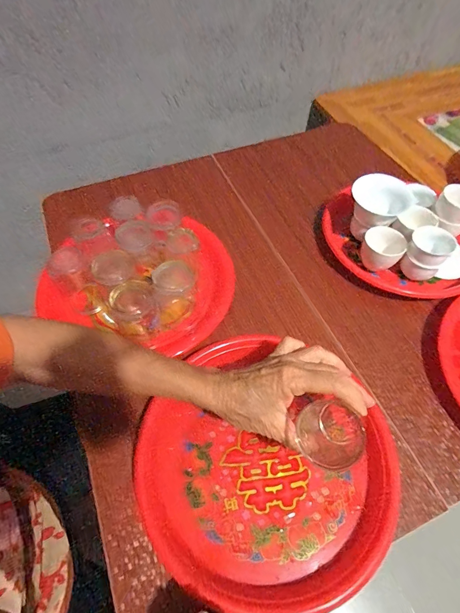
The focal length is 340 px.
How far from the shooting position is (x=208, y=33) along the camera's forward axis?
67.2 cm

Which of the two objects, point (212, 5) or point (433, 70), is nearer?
point (212, 5)

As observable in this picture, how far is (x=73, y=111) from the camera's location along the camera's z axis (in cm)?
67.2

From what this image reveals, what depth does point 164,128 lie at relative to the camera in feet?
2.60

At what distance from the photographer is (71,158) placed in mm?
764

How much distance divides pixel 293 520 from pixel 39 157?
2.659ft

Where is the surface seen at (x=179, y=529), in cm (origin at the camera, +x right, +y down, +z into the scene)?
(-4.9, 21.6, 32.6)

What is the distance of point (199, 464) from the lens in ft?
1.17

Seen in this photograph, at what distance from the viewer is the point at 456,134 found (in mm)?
781

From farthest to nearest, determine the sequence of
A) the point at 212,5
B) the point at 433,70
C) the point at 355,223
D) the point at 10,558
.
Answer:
1. the point at 433,70
2. the point at 212,5
3. the point at 355,223
4. the point at 10,558

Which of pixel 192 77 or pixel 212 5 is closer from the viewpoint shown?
pixel 212 5

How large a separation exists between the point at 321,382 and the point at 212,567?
0.20 m

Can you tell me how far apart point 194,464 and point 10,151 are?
71.6 cm

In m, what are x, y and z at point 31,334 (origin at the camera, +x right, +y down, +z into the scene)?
(-0.170, 0.024, 0.289)

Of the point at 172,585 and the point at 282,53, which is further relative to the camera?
the point at 282,53

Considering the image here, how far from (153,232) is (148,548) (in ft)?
1.16

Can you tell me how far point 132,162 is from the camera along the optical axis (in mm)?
829

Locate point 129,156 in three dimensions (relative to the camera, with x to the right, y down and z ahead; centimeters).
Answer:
(-24.2, -36.3, 81.4)

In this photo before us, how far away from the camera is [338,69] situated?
2.713 ft

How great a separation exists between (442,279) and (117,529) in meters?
0.52

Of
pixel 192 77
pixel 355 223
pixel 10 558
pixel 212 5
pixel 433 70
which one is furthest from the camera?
pixel 433 70

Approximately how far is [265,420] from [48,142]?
740 millimetres

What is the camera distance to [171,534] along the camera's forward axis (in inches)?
12.75
